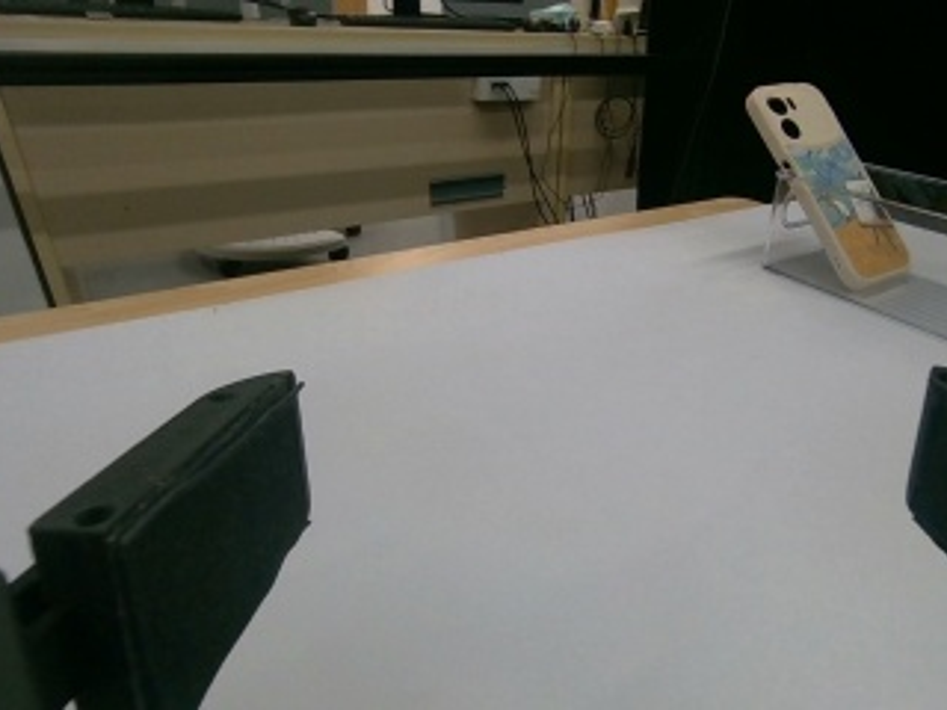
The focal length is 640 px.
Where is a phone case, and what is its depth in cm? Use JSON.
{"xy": [788, 110], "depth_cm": 47.7}
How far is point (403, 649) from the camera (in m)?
0.189
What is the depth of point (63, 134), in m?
1.140
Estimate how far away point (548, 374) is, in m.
0.337
